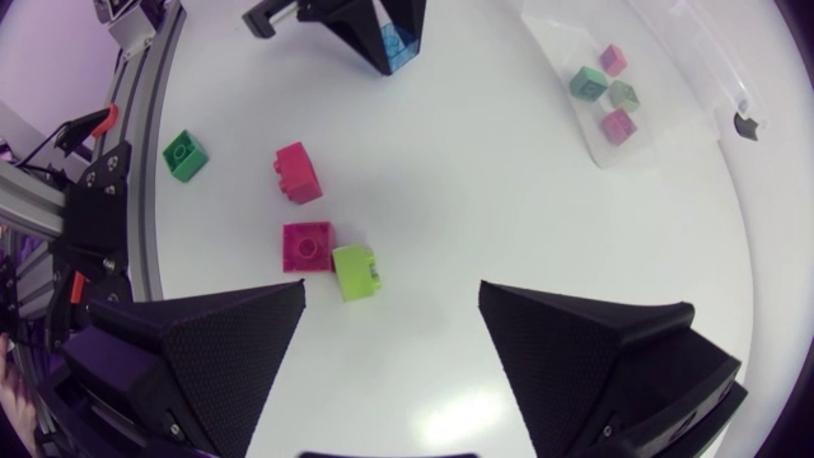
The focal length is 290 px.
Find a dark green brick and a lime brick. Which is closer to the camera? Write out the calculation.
Dark green brick: pixel (185, 153), depth ≈ 19.2 cm
Lime brick: pixel (354, 270), depth ≈ 16.5 cm
Depths: 16.5 < 19.2
Answer: lime brick
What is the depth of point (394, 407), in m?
0.170
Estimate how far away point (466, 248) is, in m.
0.203
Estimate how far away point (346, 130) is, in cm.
22.4
